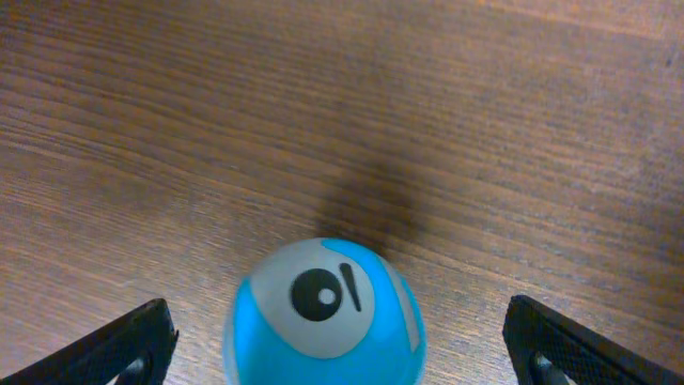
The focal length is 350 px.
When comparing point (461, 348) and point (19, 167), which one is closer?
point (461, 348)

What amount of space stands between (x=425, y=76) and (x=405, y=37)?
0.063ft

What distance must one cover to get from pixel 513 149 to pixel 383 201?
0.183ft

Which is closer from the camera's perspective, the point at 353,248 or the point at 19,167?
the point at 353,248

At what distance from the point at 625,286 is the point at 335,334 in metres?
0.12

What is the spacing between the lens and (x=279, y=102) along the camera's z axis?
0.494 feet

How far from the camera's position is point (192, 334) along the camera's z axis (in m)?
0.15

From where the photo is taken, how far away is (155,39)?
6.30 inches

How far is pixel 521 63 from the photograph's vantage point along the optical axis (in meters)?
0.14

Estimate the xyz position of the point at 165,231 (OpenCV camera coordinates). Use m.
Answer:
(-0.078, 0.017, 0.151)

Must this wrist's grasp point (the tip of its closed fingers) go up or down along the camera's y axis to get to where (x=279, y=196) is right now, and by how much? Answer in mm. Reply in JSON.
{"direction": "up", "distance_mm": 33}

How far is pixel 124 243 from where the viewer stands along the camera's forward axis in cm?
15.3

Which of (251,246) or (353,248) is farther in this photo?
(251,246)

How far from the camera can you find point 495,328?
0.435 feet

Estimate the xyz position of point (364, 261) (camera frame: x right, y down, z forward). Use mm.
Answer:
(6, 19, 96)

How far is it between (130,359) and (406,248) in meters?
0.10

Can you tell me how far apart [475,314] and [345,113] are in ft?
0.31

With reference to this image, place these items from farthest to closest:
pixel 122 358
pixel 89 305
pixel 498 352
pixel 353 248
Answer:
pixel 89 305
pixel 498 352
pixel 353 248
pixel 122 358

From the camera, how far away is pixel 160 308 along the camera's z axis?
8.9cm

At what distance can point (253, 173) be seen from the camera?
5.86 inches

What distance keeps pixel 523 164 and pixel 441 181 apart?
32 mm

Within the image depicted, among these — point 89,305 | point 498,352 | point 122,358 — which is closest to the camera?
point 122,358

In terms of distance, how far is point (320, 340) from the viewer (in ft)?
0.28

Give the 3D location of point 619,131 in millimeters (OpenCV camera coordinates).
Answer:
(108, -24, 134)

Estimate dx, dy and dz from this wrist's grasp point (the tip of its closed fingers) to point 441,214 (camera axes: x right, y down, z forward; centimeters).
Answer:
(4.0, -2.5, 4.3)

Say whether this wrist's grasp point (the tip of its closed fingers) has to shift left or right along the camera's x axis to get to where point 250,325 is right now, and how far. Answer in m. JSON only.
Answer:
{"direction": "left", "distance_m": 0.023}

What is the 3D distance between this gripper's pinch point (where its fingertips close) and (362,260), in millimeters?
17
